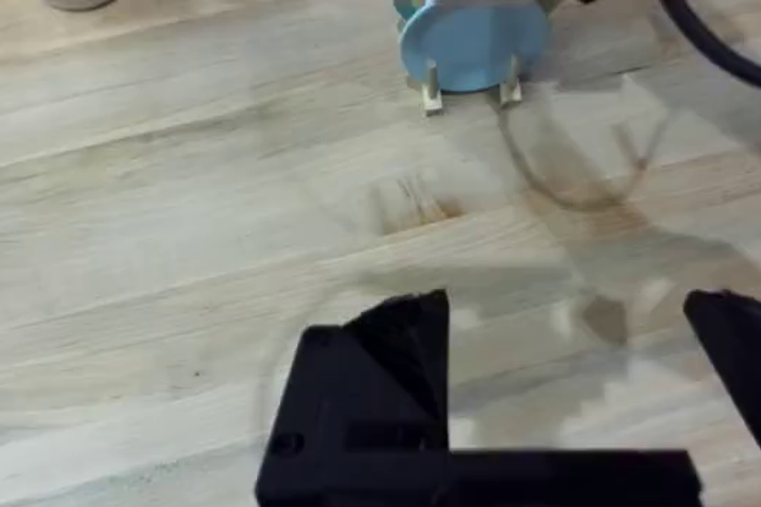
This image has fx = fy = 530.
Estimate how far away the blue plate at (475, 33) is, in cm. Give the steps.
Physical size ≈ 10.8 cm
Edge pixels: (400, 47), (545, 45)
Apparent size = √((545 - 400)² + (47 - 45)²) = 145 px
Distance from the camera = focal length × physical size / apparent size = 530 × 10.8 / 145 = 39.5 cm
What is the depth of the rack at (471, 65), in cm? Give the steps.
Physical size ≈ 10.6 cm
Edge pixels: (402, 57), (539, 57)
Apparent size = 539 - 402 = 137 px
Distance from the camera = focal length × physical size / apparent size = 530 × 10.6 / 137 = 41.0 cm
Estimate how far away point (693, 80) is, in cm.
46.9
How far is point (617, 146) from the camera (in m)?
0.463
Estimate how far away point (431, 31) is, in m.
0.377
